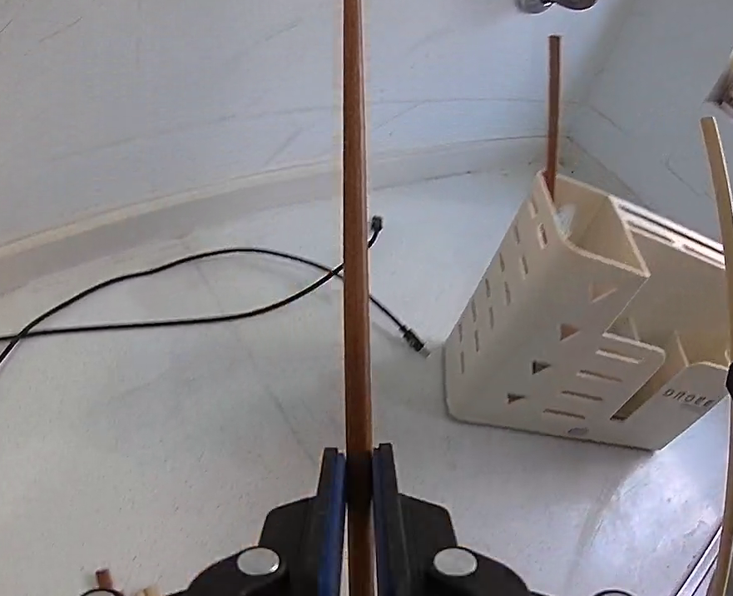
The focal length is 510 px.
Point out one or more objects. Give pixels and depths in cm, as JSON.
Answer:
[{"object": "dark chopstick", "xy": [356, 284], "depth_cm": 13.1}]

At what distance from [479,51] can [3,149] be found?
0.441m

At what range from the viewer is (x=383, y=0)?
0.373 meters

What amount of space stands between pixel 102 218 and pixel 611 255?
37.2 centimetres

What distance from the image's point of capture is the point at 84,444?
11.15 inches

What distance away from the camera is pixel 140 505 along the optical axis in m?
0.268

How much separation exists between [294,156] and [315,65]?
9.3 cm

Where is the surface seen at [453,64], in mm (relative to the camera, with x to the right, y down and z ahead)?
(86, -237, 474)

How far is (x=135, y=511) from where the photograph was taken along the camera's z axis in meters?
0.264

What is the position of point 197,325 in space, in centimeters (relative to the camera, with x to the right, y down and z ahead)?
(-12.6, 1.9, 36.9)

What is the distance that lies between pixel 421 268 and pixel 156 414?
267mm

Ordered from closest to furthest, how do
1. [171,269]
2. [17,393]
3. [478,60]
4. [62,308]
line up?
[17,393]
[62,308]
[171,269]
[478,60]

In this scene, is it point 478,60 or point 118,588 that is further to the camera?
point 478,60

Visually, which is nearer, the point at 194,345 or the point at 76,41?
the point at 76,41

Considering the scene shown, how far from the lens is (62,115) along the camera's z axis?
0.955ft

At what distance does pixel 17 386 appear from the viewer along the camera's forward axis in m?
0.295

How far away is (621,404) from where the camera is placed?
0.336m

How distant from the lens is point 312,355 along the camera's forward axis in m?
0.375
